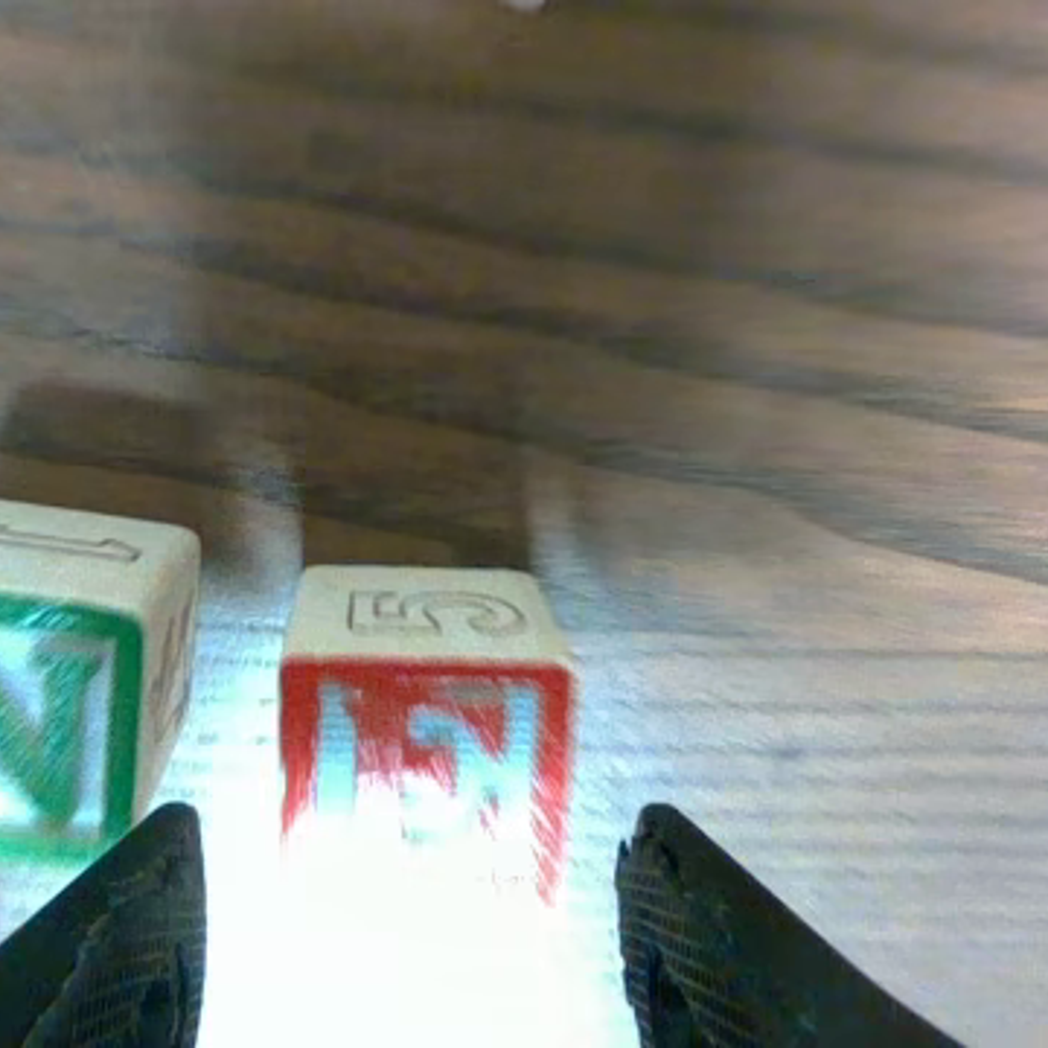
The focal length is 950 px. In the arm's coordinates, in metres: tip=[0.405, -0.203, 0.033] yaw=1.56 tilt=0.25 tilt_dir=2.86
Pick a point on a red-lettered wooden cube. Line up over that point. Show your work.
Red-lettered wooden cube: at (429, 665)
Spot straight below the gripper: (393, 842)
Error right in the image ≈ 0.003 m
Error up in the image ≈ 0.020 m
Image right, in the arm's axes = (cos(yaw), sin(yaw)) = (cos(1.56), sin(1.56)) = (0.011, 1.000)
Image up, in the arm's axes = (-sin(yaw), cos(yaw)) = (-1.000, 0.011)
Move = error right × image right + error up × image up = 0.003 × (0.011, 1.000) + 0.020 × (-1.000, 0.011) = (-0.020, 0.003) m
New position = tip + move = (0.405, -0.203) + (-0.020, 0.003) = (0.385, -0.200) m
Length of the move = √((-0.020)² + 0.003²) = 0.02022 m
Lined up before moving (within 0.02 m)? 0.02022 ≥ 0.02, so no
